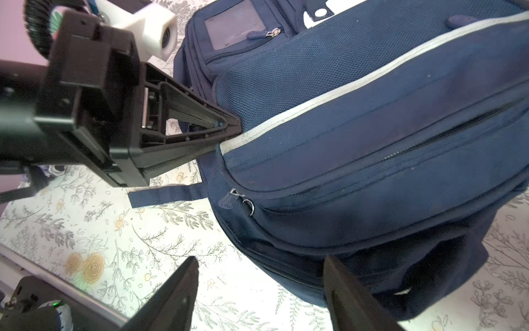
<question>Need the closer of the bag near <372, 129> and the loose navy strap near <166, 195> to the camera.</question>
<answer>The bag</answer>
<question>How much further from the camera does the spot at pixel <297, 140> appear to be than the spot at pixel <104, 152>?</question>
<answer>About 4.0 centimeters</answer>
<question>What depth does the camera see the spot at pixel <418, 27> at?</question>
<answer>About 15.5 centimeters</answer>
